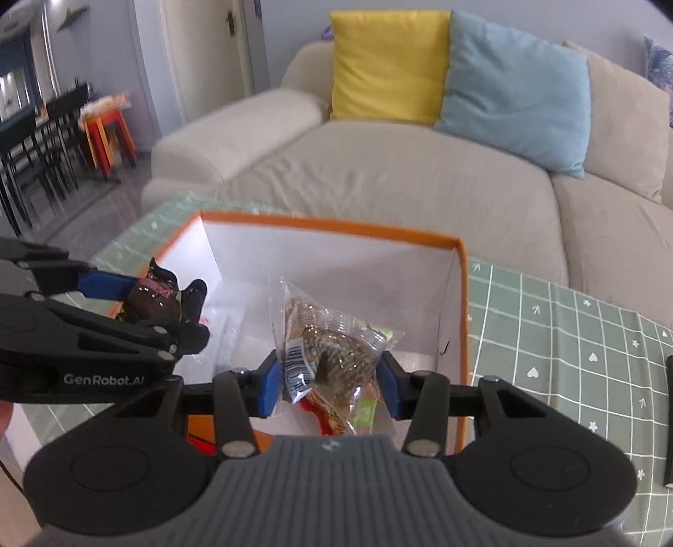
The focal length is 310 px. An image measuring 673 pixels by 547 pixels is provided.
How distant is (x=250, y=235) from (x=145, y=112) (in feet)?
7.181

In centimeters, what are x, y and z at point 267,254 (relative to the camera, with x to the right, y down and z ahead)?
(-7.2, -3.4, 35.2)

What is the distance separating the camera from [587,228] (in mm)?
453

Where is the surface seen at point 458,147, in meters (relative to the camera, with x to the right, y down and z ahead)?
(0.314, -0.339, 0.685)

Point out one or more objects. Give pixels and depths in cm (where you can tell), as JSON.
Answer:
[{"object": "black notebook", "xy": [669, 421]}, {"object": "cloth", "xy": [568, 337], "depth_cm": 30.8}]

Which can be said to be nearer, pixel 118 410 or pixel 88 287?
pixel 118 410

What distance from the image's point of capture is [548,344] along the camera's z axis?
1.001ft

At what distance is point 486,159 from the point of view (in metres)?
0.631

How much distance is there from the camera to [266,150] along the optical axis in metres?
0.767

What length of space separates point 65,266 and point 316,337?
0.149 meters

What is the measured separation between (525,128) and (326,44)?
31.02 inches

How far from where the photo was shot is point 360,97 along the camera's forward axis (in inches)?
33.17

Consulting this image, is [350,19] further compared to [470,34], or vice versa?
[350,19]

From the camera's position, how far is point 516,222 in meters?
0.475

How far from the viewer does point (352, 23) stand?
28.56 inches

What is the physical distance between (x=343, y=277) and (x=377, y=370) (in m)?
0.227

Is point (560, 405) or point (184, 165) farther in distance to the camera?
point (184, 165)

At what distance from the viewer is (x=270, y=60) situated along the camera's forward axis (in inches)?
47.82
